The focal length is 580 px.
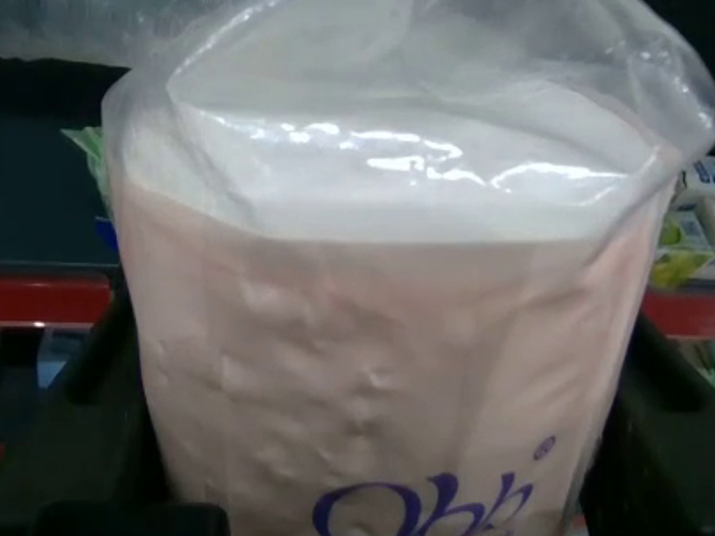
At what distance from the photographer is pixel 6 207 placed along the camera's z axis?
37.5cm

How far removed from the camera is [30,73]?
16.89 inches

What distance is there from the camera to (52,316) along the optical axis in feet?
1.203

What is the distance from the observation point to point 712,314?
465 millimetres

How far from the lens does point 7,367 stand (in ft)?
2.330

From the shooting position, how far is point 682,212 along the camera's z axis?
0.435 meters

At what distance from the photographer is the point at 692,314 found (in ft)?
1.515

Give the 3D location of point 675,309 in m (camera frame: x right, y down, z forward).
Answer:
(0.238, 0.031, 0.457)

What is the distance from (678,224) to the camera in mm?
427

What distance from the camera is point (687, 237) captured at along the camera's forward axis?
1.386 ft
